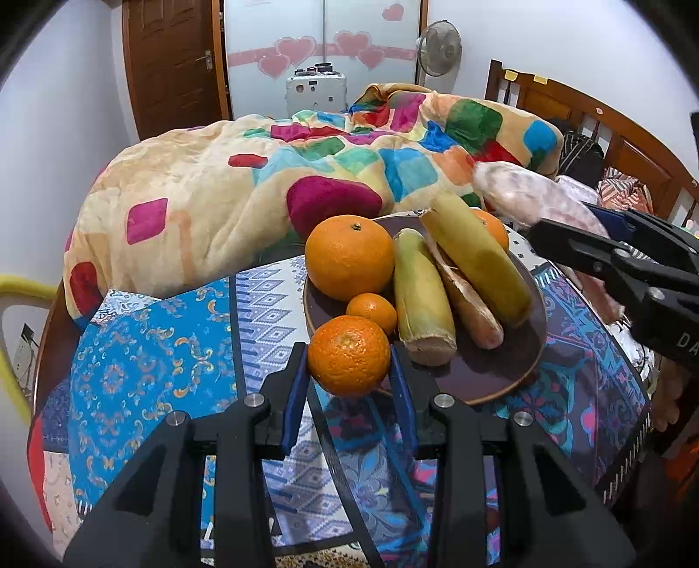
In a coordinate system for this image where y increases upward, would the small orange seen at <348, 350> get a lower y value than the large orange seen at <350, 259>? yes
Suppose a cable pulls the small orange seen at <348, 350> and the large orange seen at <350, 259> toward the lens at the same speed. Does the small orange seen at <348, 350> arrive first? yes
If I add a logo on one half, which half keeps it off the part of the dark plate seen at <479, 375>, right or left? left
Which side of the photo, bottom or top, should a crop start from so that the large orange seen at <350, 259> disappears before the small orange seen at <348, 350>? top
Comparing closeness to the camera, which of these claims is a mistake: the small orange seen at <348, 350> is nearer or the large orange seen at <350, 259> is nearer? the large orange is nearer
